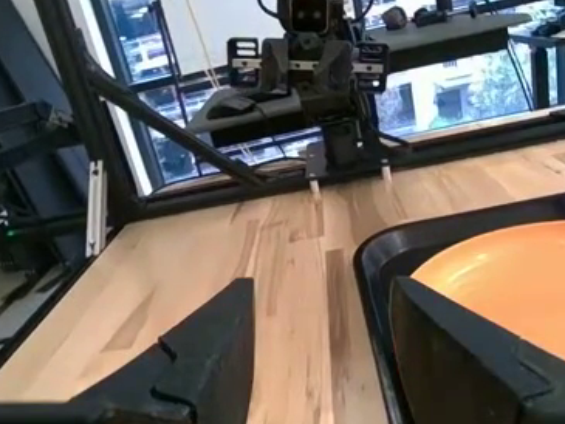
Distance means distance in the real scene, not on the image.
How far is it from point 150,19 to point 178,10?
1.174 ft

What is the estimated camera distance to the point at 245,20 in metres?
3.190

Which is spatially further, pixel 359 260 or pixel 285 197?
pixel 285 197

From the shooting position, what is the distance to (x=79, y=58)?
71.7 centimetres

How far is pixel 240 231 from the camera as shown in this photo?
0.667 meters

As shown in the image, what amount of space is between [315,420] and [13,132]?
2.688 ft

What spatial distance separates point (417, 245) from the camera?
51.3 centimetres

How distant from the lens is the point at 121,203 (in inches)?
31.02

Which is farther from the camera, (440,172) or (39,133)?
(39,133)

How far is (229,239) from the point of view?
65.2 cm

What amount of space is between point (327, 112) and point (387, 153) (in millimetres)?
115

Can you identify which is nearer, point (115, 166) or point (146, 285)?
point (146, 285)

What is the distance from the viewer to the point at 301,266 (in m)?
0.534

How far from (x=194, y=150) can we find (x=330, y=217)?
0.799 ft

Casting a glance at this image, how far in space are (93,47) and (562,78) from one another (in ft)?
10.473

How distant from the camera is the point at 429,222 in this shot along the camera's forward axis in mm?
517

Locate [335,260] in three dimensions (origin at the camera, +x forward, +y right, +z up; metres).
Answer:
(0.528, 0.056, -0.051)

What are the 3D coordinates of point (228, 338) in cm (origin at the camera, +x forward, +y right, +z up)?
(7.4, -0.8, -1.9)

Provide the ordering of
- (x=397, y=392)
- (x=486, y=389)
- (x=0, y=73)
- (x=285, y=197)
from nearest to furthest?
(x=486, y=389) → (x=397, y=392) → (x=285, y=197) → (x=0, y=73)

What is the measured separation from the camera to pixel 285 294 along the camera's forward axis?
487mm

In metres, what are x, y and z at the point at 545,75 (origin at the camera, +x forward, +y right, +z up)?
(2.602, 1.379, 0.717)

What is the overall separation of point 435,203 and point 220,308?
55.6 centimetres

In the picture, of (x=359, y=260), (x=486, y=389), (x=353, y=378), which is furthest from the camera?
(x=359, y=260)
